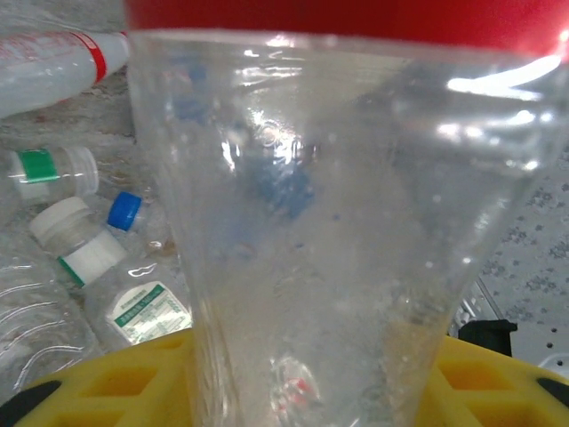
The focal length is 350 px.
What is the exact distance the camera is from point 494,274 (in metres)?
0.71

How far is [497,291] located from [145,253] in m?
0.70

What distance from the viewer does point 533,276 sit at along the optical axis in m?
0.66

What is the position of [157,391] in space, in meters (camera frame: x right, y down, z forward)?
(-0.023, 0.031, 0.061)

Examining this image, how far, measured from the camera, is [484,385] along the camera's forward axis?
6.9cm

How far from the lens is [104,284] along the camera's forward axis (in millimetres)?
251

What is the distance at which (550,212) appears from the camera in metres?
0.60

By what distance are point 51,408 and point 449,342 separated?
78 millimetres

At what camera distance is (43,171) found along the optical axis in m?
0.24

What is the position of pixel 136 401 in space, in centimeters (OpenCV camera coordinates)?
(-2.5, 3.1, 5.7)

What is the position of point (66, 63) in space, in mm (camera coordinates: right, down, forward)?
(-180, -121, 279)

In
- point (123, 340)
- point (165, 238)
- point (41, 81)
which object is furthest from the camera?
point (165, 238)

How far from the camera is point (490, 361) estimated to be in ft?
0.22

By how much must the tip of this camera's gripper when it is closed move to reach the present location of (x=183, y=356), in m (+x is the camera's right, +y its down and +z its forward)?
(-0.024, -0.005, -0.020)

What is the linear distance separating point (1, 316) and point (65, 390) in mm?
191

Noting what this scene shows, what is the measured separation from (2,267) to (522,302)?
32.40 inches

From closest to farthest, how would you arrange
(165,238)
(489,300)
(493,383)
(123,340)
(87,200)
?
(493,383), (123,340), (87,200), (165,238), (489,300)

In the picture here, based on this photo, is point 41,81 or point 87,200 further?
point 87,200

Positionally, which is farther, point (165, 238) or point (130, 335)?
point (165, 238)

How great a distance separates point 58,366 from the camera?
20.4cm

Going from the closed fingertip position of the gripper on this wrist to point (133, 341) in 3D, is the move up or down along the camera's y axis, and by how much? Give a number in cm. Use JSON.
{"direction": "down", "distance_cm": 5.3}

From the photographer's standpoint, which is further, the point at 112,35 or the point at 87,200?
the point at 112,35

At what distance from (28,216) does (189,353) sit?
0.874 feet

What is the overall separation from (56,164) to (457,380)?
0.918 feet

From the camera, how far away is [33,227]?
0.24 metres

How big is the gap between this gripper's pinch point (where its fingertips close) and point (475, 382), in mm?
43

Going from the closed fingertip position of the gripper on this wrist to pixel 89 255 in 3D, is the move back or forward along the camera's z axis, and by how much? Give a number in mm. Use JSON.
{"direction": "forward", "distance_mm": 161}
